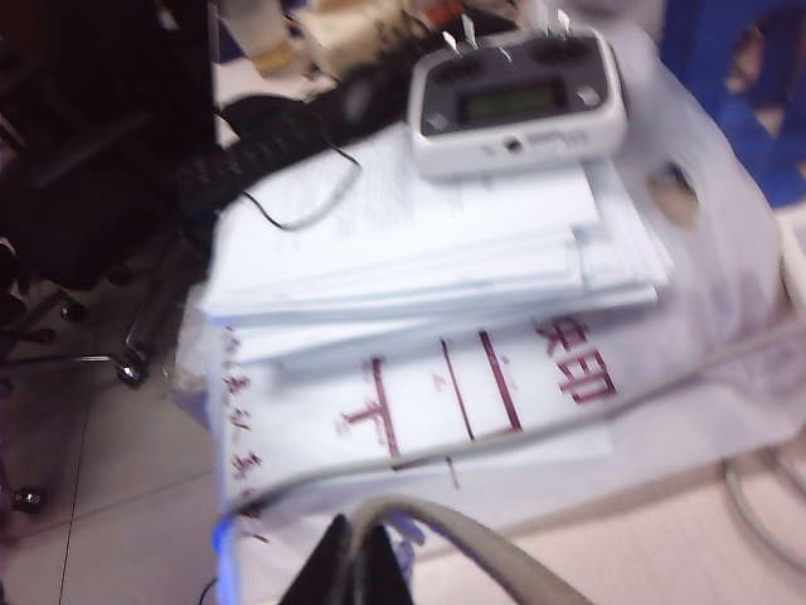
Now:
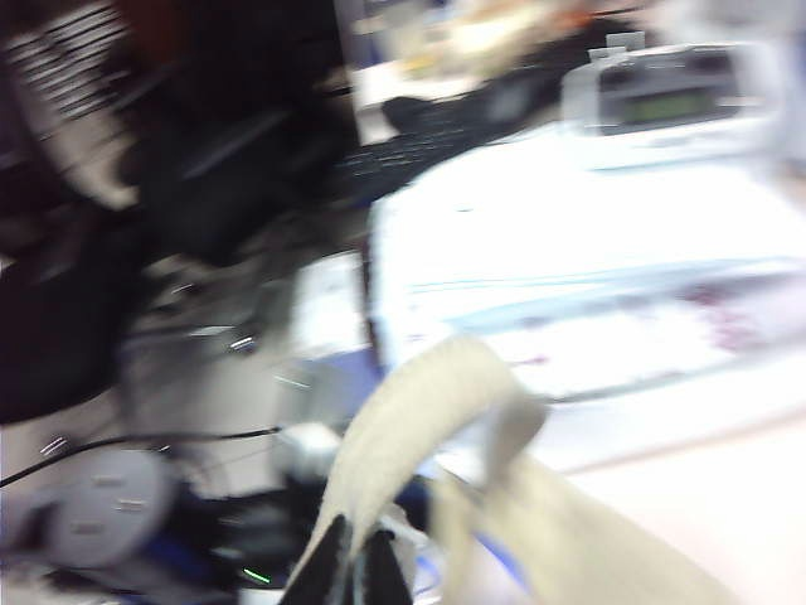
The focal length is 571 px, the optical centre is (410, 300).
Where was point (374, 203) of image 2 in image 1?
[215, 218]
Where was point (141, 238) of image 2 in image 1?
[3, 257]
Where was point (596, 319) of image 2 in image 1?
[439, 360]
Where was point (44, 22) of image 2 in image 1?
out of view
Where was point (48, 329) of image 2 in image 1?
out of view
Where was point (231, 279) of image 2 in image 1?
[121, 300]
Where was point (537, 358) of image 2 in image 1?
[368, 410]
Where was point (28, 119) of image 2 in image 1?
out of view
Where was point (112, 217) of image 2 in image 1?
out of view
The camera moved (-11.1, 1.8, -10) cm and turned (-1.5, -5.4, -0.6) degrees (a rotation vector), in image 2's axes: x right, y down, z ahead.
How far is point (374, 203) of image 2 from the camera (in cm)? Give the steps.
Match in image 1: (215, 218)
Lens distortion: small
Without the rotation = (215, 218) rotated by (1.5, 5.4, 0.6) degrees = (274, 203)
Shift in x = 274 - 374 = -100 px
Pixels from centre = 274 - 410 = -136 px
Depth = (focal length · move right - pixels from centre · move ahead) / shift = (571 · (-11.1) - (-136) · (-10)) / (-100) = (-6338.1 - 1360) / (-100) = -7698.1 / (-100) = 77.0 cm
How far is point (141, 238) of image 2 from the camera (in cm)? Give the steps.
Match in image 1: (3, 257)
Lens distortion: small
Without the rotation = (3, 257) rotated by (1.5, 5.4, 0.6) degrees = (79, 241)
Shift in x = 79 - 141 = -62 px
Pixels from centre = 79 - 410 = -331 px
Depth = (focal length · move right - pixels from centre · move ahead) / shift = (571 · (-11.1) - (-331) · (-10)) / (-62) = (-6338.1 - 3310) / (-62) = -9648.1 / (-62) = 155.6 cm
